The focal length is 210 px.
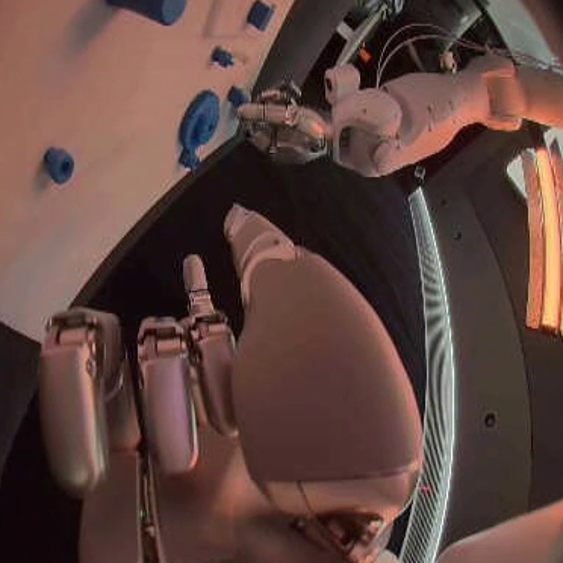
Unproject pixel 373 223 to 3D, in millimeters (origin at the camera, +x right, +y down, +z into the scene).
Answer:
(644, -328, 1352)

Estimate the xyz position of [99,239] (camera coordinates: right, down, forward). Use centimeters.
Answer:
(-17.1, -3.5, 14.2)

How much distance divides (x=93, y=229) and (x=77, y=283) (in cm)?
5.3

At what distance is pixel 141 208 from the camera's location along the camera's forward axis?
195mm

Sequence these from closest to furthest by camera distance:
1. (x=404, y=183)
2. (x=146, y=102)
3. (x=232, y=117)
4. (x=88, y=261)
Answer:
(x=146, y=102)
(x=88, y=261)
(x=232, y=117)
(x=404, y=183)

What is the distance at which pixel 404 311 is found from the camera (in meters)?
1.228

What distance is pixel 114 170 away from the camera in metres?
0.118

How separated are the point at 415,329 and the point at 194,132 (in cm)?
151.5

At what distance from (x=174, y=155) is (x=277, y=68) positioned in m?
0.258

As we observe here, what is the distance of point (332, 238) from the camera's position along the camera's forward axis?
40.37 inches

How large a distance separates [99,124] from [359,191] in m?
1.562

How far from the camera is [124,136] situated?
10.9cm

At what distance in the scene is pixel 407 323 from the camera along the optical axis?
1205 millimetres

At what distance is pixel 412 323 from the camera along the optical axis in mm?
1245

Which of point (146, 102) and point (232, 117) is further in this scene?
point (232, 117)

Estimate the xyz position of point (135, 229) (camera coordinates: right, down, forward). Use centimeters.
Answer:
(-17.7, -5.5, 20.7)

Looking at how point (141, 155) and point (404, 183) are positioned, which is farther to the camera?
point (404, 183)

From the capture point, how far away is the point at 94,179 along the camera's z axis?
101 mm

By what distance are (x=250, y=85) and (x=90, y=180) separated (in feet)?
0.874

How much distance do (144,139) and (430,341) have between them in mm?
1703

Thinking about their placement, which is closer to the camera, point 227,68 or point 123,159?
point 123,159

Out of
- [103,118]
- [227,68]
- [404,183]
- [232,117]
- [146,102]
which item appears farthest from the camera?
[404,183]

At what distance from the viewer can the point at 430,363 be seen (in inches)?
46.56
